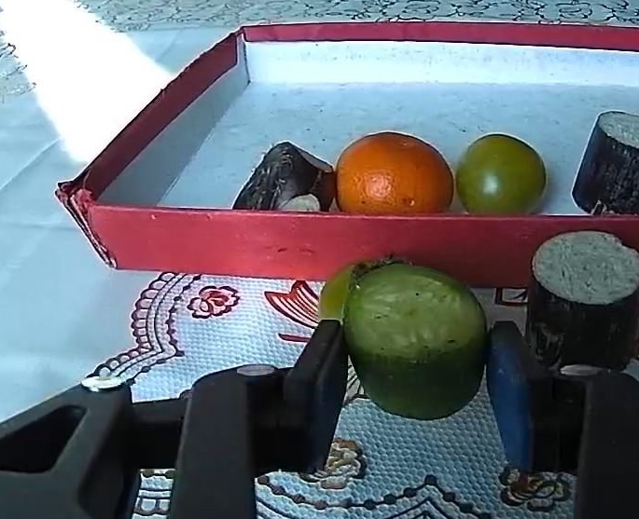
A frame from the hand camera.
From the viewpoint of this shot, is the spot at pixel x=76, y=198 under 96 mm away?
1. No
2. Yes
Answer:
1.
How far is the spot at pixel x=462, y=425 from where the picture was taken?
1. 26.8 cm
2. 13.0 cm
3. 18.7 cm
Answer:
3.
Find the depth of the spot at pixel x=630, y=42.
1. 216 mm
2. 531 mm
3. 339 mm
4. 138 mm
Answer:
3.
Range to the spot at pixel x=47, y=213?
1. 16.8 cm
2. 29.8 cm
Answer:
2.
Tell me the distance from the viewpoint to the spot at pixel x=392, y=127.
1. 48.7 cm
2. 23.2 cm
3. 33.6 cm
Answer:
3.
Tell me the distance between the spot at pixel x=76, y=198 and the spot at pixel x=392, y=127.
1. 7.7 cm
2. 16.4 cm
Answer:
2.
